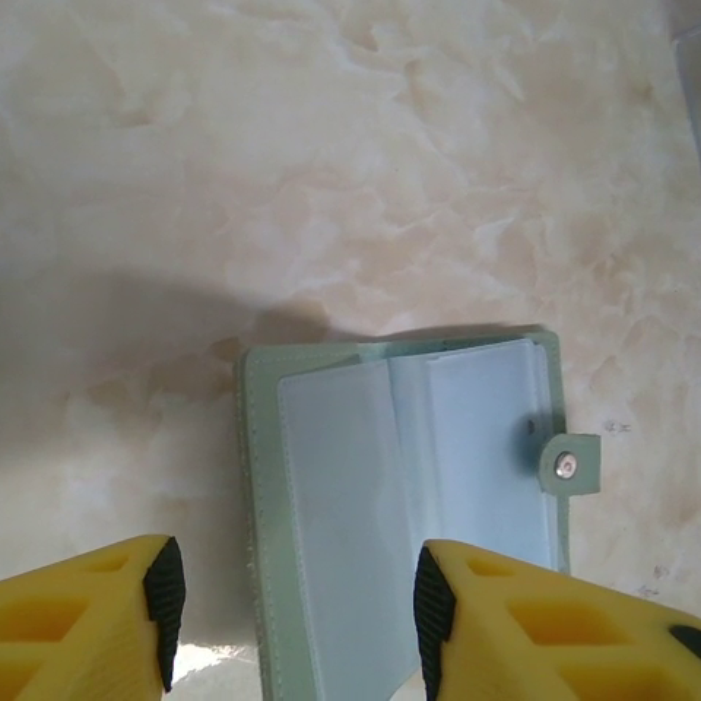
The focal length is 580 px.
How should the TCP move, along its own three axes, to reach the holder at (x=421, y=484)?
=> Right: 4.0 cm, down: 4.8 cm, forward: 8.2 cm.
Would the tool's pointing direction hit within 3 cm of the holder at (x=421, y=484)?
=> No.
